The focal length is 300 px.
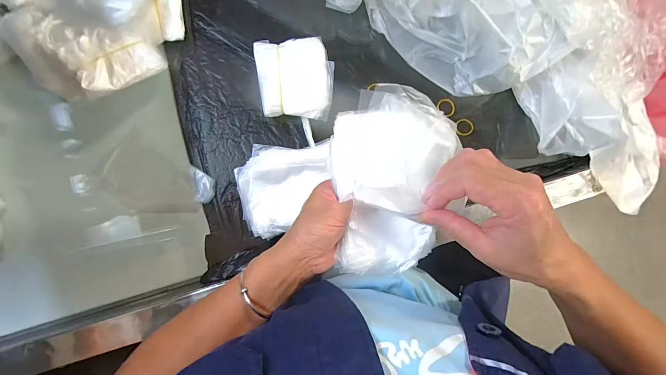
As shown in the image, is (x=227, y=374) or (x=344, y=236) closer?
(x=227, y=374)

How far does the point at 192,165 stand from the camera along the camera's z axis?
0.404 metres

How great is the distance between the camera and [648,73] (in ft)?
1.214

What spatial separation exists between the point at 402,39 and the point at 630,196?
38.0 cm

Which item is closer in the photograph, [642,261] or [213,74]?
[213,74]

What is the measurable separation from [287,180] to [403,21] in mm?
272

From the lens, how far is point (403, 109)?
28.9 centimetres

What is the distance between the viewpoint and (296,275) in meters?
0.287

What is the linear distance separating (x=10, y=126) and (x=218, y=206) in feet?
0.938

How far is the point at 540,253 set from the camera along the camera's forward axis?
201 mm

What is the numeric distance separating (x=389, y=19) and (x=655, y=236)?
1706mm

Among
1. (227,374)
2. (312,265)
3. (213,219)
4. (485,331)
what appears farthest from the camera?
(213,219)

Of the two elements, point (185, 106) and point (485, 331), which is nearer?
point (485, 331)

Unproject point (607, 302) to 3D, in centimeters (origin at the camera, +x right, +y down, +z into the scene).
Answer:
(20.3, 8.5, 22.3)

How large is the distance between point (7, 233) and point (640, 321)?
0.660 m

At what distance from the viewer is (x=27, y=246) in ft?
1.286

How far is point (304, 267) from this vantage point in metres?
0.287

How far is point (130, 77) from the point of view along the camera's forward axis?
14.26 inches

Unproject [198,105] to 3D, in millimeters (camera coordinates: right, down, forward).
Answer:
(-181, -111, 408)

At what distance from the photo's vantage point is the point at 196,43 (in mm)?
411

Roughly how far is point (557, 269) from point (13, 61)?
63.2cm

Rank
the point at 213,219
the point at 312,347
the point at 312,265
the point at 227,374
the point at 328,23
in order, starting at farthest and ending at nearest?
1. the point at 328,23
2. the point at 213,219
3. the point at 312,265
4. the point at 312,347
5. the point at 227,374

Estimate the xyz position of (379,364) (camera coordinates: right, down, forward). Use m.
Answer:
(0.030, 0.114, 0.194)
